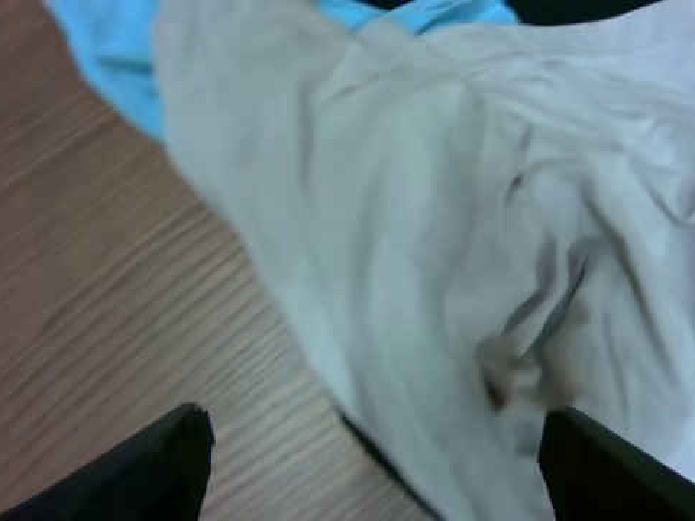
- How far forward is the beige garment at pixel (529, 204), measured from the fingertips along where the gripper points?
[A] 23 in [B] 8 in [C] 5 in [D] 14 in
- C
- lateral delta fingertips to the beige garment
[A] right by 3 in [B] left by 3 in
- A
